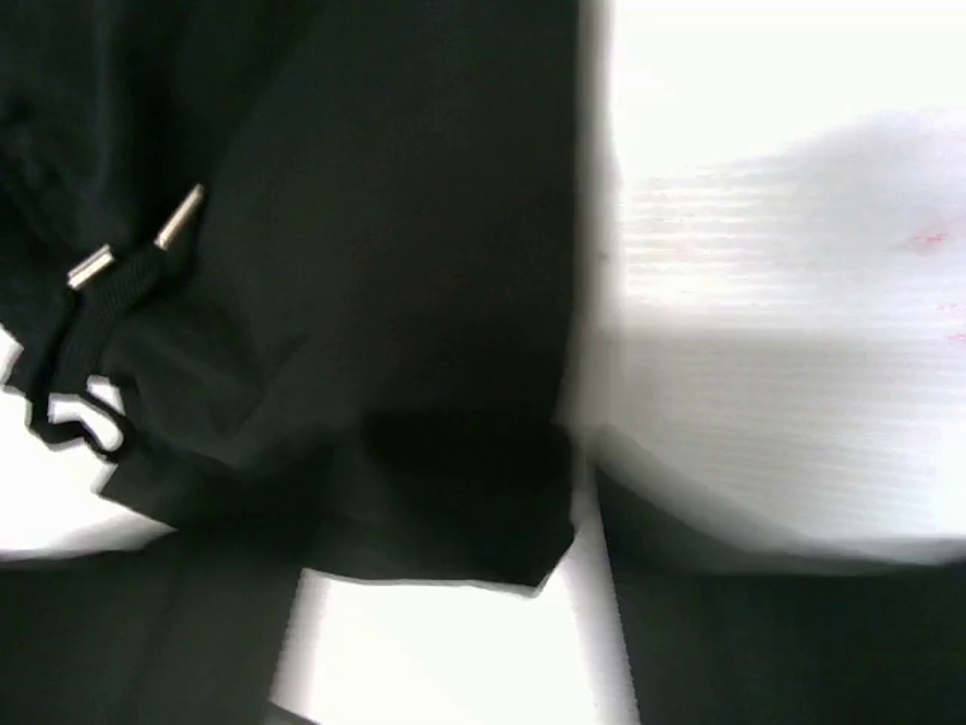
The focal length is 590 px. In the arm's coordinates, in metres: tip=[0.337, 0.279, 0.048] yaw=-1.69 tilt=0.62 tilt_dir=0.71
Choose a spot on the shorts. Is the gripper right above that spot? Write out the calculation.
Shorts: at (438, 453)
Going straight down, the gripper lands at: (469, 426)
Error right in the picture ≈ -0.007 m
Error up in the picture ≈ -0.009 m
Picture right, in the arm's axes = (cos(yaw), sin(yaw)) = (cos(-1.69), sin(-1.69)) = (-0.119, -0.993)
Picture up, in the arm's axes = (-sin(yaw), cos(yaw)) = (0.993, -0.119)
Move = error right * picture right + error up * picture up = -0.007 * (-0.119, -0.993) + (-0.009) * (0.993, -0.119) = (-0.008, 0.008) m
Target = tip + move = (0.337, 0.279) + (-0.008, 0.008) = (0.329, 0.287) m
Length of the move = sqrt((-0.008)^2 + 0.008^2) = 0.011 m
Lined up (within 0.02 m)? 0.011 < 0.02, so yes
